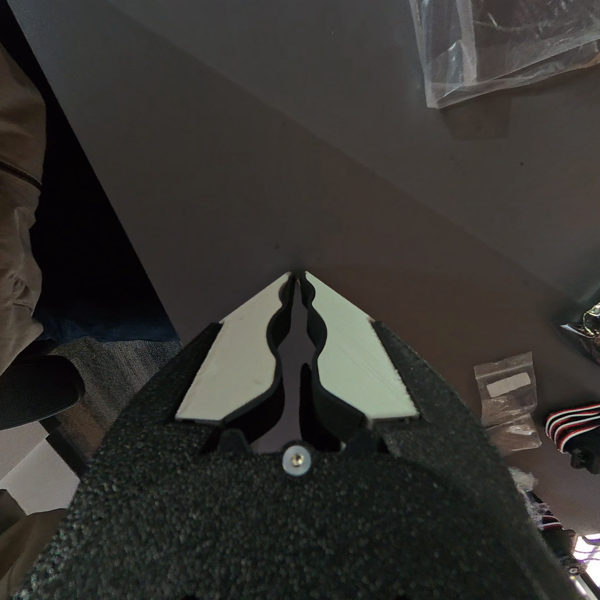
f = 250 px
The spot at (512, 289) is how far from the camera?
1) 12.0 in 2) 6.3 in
2
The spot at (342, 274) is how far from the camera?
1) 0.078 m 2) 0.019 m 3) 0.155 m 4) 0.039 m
3
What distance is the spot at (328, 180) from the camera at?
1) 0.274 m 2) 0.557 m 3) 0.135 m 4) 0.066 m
3
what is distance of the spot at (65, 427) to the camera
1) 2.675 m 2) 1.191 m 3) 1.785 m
2
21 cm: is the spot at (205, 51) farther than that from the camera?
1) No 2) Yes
1
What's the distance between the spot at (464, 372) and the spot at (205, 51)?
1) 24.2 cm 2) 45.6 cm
1
